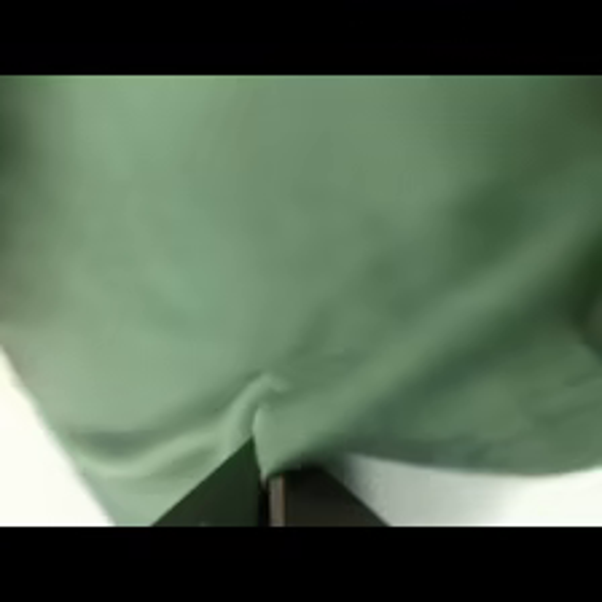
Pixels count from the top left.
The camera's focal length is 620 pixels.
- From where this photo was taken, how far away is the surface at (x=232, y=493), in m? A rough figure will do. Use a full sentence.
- The surface at (x=232, y=493) sits 0.15 meters from the camera.
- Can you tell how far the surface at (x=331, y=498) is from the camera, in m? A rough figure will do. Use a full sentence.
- The estimated depth of the surface at (x=331, y=498) from the camera is 0.14 meters.
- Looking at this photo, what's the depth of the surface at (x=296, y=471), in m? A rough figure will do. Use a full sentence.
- The depth of the surface at (x=296, y=471) is 0.16 meters.
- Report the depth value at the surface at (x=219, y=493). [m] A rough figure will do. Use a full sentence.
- The distance from the camera to the surface at (x=219, y=493) is 0.15 meters.
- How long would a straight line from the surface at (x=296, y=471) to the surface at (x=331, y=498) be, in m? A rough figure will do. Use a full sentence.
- The surface at (x=296, y=471) and the surface at (x=331, y=498) are 0.02 meters apart.
